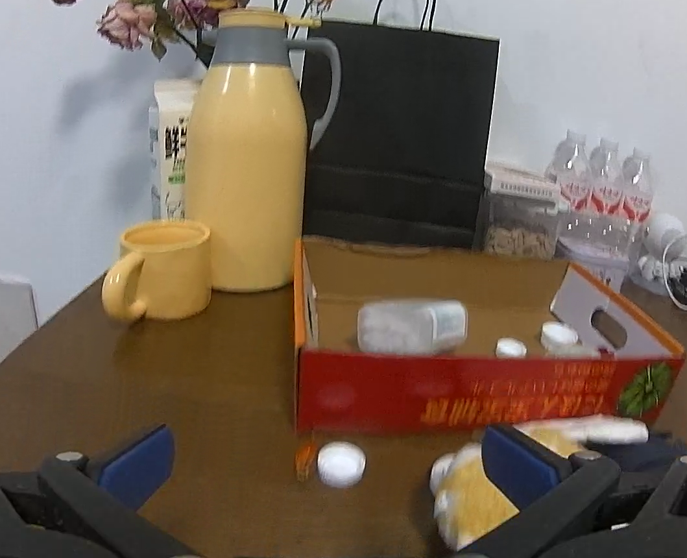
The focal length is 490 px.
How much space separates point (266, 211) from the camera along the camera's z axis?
50.7 cm

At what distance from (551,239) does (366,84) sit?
0.322m

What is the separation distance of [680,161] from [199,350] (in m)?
0.809

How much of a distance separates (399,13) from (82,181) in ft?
1.976

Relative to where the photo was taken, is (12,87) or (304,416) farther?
(12,87)

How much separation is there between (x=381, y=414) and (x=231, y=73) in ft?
1.201

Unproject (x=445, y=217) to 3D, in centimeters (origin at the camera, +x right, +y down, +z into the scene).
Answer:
(13.6, -8.2, 63.2)

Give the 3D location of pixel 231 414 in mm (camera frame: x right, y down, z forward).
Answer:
(-81, 98, 333)

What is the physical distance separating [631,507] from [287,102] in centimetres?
48.8

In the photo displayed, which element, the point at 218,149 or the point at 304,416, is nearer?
the point at 304,416

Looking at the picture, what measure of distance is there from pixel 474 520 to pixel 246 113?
0.418 m

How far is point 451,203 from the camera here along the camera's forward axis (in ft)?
2.046

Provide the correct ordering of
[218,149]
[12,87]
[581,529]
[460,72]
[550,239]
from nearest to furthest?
1. [581,529]
2. [218,149]
3. [460,72]
4. [550,239]
5. [12,87]

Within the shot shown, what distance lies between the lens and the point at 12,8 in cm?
64.2

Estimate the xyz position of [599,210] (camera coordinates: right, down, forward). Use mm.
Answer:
(397, -110, 672)

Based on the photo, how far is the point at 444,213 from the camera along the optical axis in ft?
2.067

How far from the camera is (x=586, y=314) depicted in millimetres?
483

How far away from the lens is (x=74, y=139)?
735 mm

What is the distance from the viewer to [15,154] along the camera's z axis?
0.748 meters

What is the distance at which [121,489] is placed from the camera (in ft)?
0.324

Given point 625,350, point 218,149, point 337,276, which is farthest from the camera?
point 337,276

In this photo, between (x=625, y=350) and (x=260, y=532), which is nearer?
(x=260, y=532)

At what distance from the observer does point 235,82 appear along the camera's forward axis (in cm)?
46.3
